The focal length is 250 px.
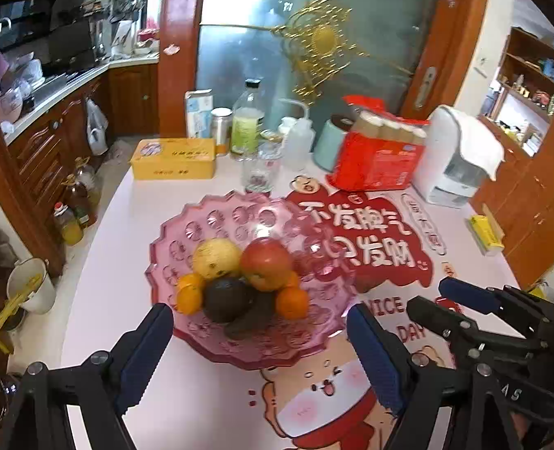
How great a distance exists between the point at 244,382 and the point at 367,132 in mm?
516

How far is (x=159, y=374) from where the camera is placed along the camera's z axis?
24.8 cm

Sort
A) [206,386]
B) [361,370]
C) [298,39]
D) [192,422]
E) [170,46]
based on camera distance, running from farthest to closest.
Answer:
1. [298,39]
2. [170,46]
3. [361,370]
4. [206,386]
5. [192,422]

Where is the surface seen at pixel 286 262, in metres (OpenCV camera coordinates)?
(0.011, 0.046, 0.308)

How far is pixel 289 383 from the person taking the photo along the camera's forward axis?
0.279 meters

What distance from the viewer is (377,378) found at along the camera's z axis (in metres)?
0.077

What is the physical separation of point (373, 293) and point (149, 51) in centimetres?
235.4

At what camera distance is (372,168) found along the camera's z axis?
56.4 cm

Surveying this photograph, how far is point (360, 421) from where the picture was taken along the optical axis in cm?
25.1

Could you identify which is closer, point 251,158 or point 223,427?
point 223,427

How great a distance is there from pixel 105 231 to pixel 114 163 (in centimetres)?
164.0

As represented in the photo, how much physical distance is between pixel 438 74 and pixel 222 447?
98.5cm

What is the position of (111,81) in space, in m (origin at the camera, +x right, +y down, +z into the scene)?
(-1.242, -1.153, 1.409)

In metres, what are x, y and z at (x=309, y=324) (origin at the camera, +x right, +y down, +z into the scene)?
(0.043, 0.124, 0.300)

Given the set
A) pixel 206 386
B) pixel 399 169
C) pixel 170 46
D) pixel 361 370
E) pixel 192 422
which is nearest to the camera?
pixel 192 422

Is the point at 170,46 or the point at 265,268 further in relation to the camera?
the point at 170,46

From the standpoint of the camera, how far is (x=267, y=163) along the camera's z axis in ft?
1.615

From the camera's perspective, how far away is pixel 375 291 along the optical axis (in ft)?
1.353

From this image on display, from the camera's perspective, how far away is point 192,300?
0.264 meters

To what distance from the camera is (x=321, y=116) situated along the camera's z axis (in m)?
0.657

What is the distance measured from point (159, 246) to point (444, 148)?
71.8cm

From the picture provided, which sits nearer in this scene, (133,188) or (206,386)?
(206,386)

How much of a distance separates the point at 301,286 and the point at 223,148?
0.394m
